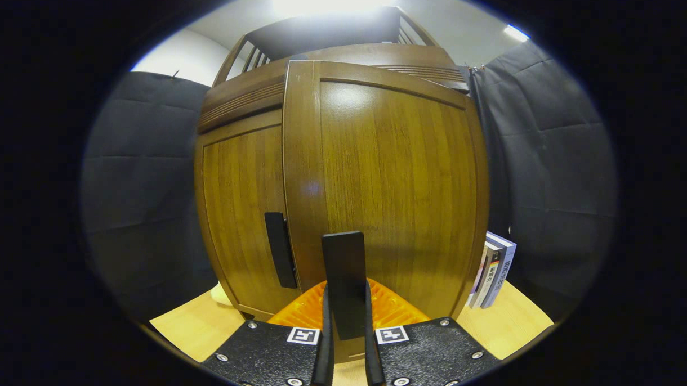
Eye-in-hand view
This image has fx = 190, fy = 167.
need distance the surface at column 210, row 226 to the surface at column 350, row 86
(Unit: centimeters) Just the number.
37.3

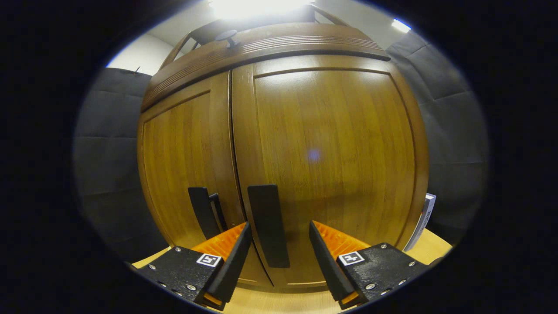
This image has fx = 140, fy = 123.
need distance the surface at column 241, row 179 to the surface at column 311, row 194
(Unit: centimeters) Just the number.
8.4

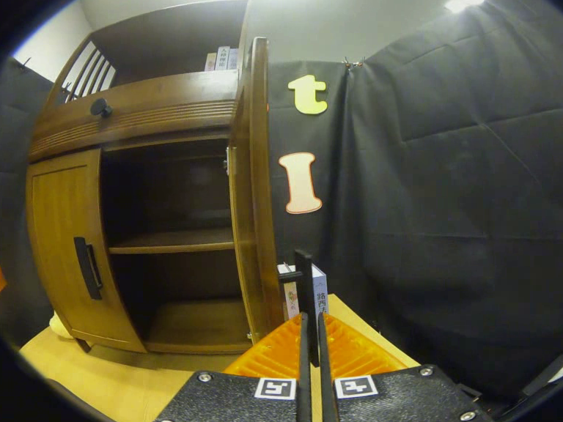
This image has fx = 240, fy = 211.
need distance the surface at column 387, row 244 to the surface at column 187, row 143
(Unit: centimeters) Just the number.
74.6

